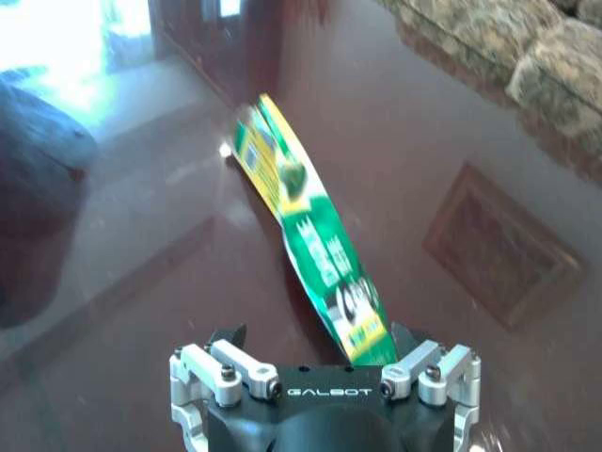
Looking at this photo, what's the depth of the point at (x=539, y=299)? Approximately 0.344 metres.
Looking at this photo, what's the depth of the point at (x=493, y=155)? Approximately 0.483 metres.
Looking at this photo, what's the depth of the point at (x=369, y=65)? Approximately 0.560 metres.
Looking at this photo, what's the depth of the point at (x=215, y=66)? Approximately 0.461 metres.
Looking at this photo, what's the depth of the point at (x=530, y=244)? Approximately 0.392 metres.
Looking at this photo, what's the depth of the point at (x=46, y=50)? Approximately 0.409 metres.
